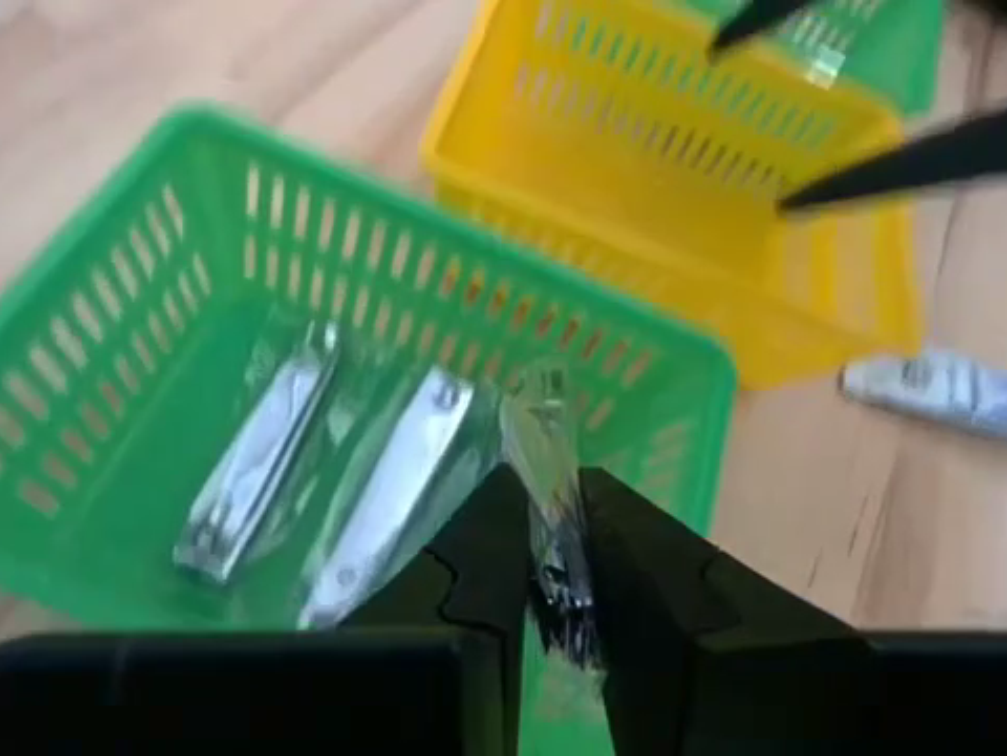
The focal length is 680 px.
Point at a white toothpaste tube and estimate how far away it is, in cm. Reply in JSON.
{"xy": [938, 387], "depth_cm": 25.3}
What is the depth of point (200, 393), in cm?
18.8
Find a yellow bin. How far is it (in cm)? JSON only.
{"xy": [617, 150], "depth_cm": 27.5}
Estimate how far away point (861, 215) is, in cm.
23.3
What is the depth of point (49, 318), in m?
0.14
